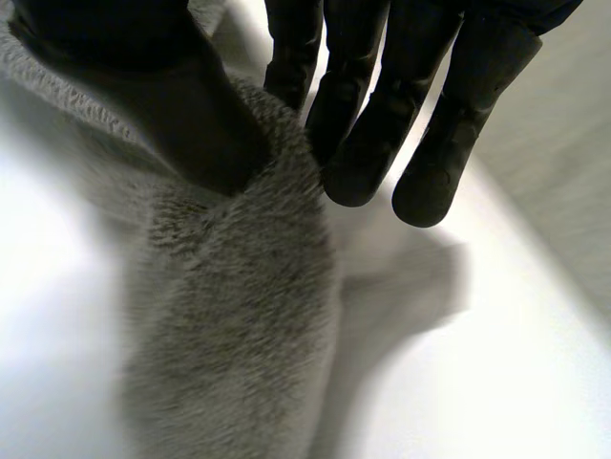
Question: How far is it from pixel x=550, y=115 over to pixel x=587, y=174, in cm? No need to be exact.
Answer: I get 10 cm.

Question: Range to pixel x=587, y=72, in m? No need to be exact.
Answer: 0.53 m.

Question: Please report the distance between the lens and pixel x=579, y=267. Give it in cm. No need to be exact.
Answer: That's 54 cm.

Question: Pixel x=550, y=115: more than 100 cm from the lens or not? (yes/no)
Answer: No

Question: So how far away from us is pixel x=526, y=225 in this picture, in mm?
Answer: Its depth is about 589 mm.

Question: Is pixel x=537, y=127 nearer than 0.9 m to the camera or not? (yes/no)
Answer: Yes

